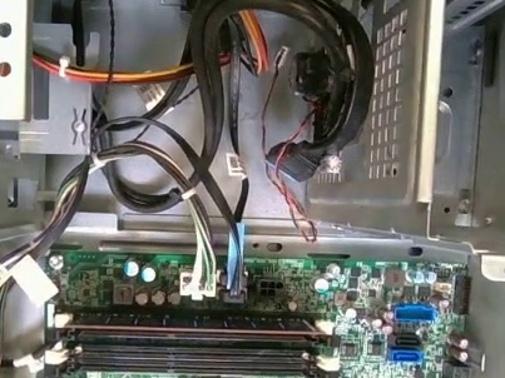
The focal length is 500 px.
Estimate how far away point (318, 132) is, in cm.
24.4
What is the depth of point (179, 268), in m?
0.283
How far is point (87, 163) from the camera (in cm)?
23.6
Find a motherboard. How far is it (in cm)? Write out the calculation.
Position in the image: (380, 324)
Edges: (79, 344), (472, 364)
Size in pixels = √((472 - 79)² + (364 - 344)²) = 394 px
True size ≈ 22.5 cm
Depth = focal length · true size / size in pixels = 500 · 22.5 / 394 = 28.6 cm
